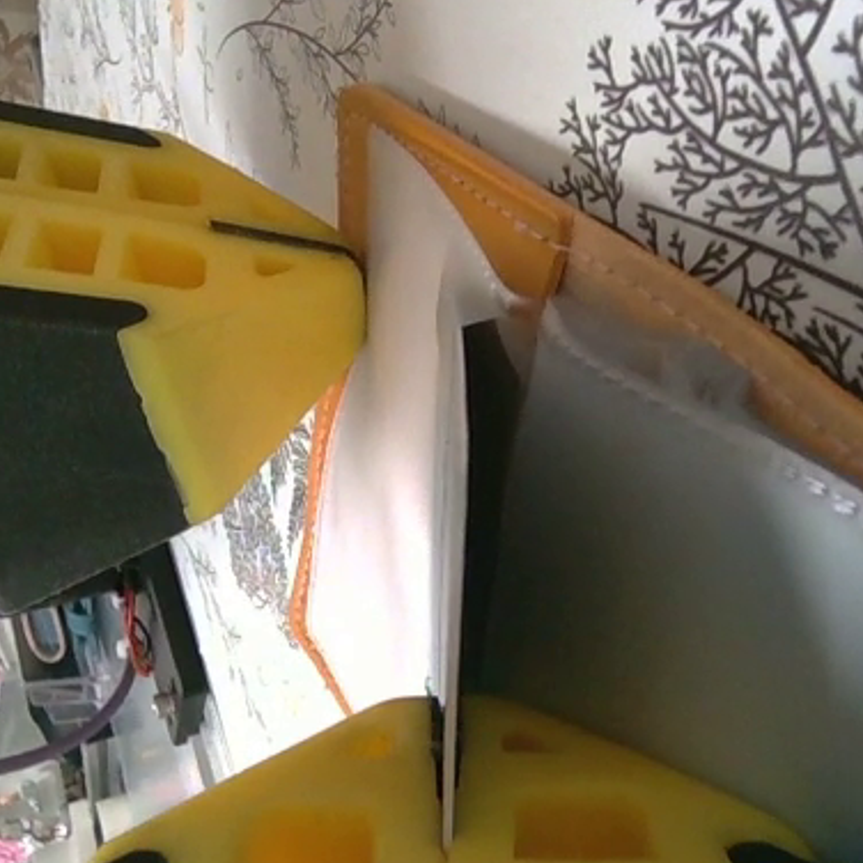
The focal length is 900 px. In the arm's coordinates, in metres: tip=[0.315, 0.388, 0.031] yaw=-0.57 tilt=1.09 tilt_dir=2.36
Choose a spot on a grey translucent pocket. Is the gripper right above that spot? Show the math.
Grey translucent pocket: at (749, 655)
Where the gripper would land: (517, 717)
Gap right in the picture ≈ 0.029 m
Gap up in the picture ≈ 0.021 m
Picture right, in the arm's axes = (cos(yaw), sin(yaw)) = (cos(-0.57), sin(-0.57)) = (0.842, -0.540)
Picture up, in the arm's axes = (-sin(yaw), cos(yaw)) = (0.540, 0.842)
Move = gap right × picture right + gap up × picture up = 0.029 × (0.842, -0.540) + 0.021 × (0.540, 0.842) = (0.036, 0.002) m
Goal = tip + move = (0.315, 0.388) + (0.036, 0.002) = (0.351, 0.390) m
Distance to move = √(0.036² + 0.002²) = 0.036 m
Lined up (within 0.02 m)? 0.036 ≥ 0.02, so no
